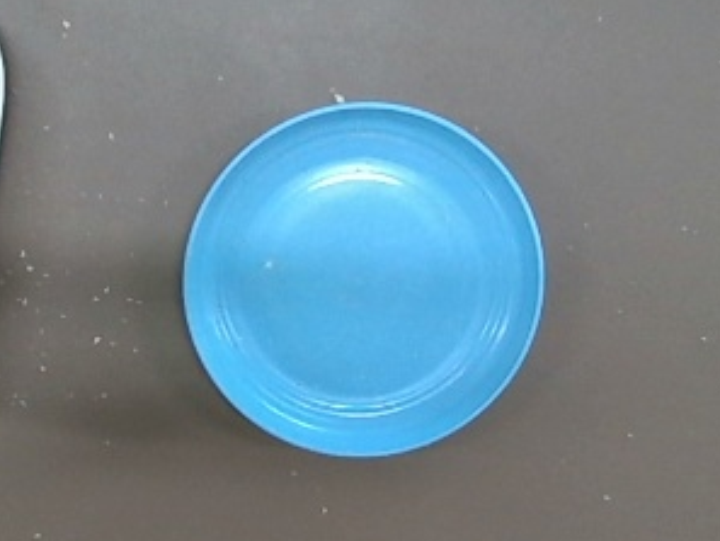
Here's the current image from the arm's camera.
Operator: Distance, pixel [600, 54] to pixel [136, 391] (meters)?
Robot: 0.324 meters
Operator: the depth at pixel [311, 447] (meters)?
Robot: 0.534 meters
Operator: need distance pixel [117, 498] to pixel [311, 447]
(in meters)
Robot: 0.123 meters
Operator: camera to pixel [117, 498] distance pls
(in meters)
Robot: 0.547 meters
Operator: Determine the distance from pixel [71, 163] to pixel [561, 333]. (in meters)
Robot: 0.299 meters
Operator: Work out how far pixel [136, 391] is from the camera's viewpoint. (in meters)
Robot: 0.538 meters
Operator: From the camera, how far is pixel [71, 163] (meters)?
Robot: 0.512 meters
